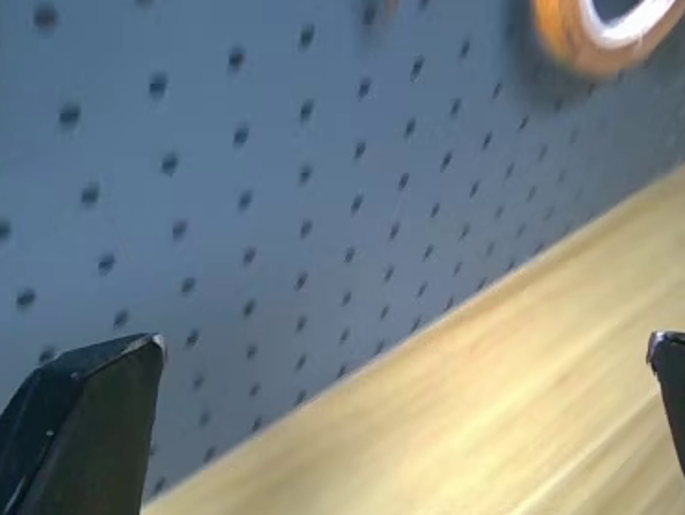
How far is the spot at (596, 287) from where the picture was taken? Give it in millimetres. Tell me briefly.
Roughly 397 millimetres from the viewpoint.

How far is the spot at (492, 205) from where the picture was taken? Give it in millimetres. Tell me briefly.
Roughly 348 millimetres from the viewpoint.

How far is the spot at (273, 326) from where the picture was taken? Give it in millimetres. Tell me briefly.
Roughly 286 millimetres from the viewpoint.

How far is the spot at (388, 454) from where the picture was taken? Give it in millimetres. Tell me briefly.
Roughly 316 millimetres from the viewpoint.

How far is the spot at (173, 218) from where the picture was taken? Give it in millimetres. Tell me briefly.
Roughly 221 millimetres from the viewpoint.

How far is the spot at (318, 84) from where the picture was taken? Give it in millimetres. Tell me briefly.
Roughly 229 millimetres from the viewpoint.

